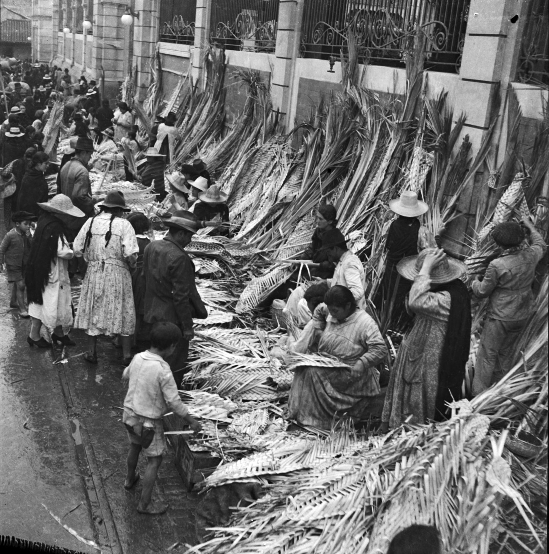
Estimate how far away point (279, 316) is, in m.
7.203
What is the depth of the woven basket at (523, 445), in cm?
393.4
